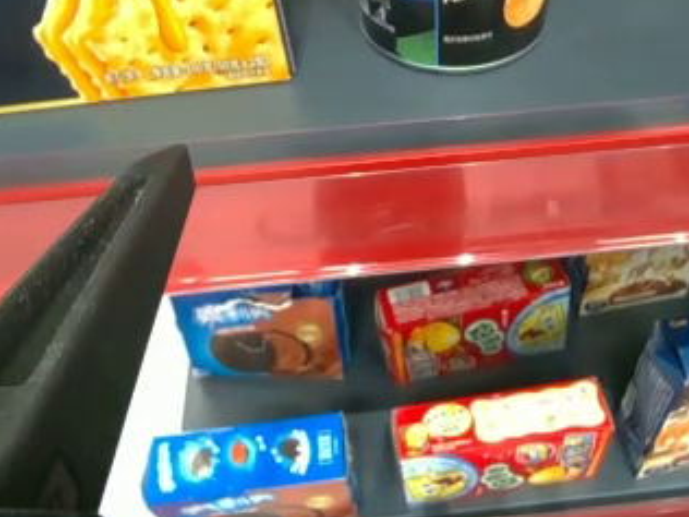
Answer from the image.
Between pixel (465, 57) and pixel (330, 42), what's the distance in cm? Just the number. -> 4.9
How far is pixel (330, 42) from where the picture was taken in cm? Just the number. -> 24.5
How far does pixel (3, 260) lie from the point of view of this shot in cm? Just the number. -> 23.4
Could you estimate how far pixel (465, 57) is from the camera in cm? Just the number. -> 22.5
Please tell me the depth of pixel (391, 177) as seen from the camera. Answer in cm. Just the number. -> 21.7
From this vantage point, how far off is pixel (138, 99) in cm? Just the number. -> 23.8
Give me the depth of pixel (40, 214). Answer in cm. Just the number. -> 22.7
